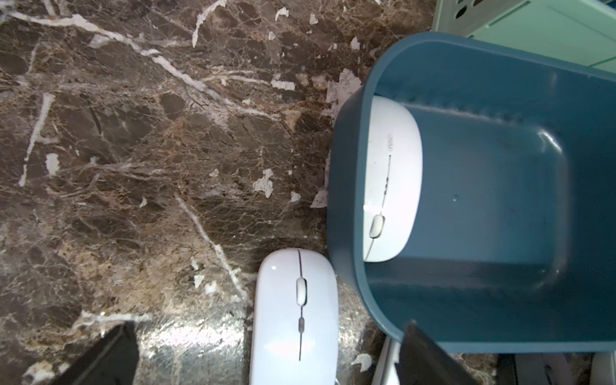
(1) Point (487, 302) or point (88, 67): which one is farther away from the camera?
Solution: Point (487, 302)
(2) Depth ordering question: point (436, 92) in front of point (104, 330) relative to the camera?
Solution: No
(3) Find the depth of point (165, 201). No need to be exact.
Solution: 18cm
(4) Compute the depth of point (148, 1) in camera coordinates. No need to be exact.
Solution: 18cm
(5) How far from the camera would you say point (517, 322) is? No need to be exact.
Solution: 22cm
